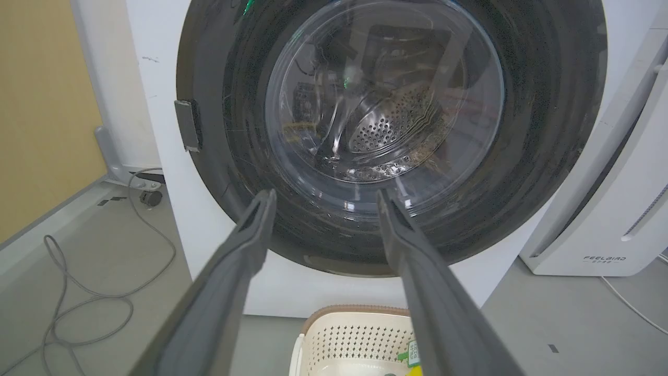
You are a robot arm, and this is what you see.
Which object, the surface at (436, 202) or the surface at (553, 286), has more distance to the camera? the surface at (553, 286)
In this picture, how far from the camera is the surface at (110, 286), in cm? about 62.5 cm
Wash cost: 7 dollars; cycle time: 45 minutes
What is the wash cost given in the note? The wash cost is 7 dollars.
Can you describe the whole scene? A white front-loading machine with a large dark-rimmed round door fills most of the view, and two gripper fingers reach towards it. A pale perforated basket sits on the grey floor in front of it. A grey cable lies on the floor to the left, and another white appliance stands on the right.
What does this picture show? A gripper with two dark fingers is in front of a white front-loading washing machine, with a light-coloured basket on the floor below.
When you look at this picture and think about how far things are from the camera, which would you say is nearer, the surface at (508, 313) or the surface at (379, 108)? the surface at (379, 108)
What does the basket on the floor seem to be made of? Plastic
Seen from the camera, which is farther off, the surface at (64, 143) or the door at pixel (537, 130)? the surface at (64, 143)
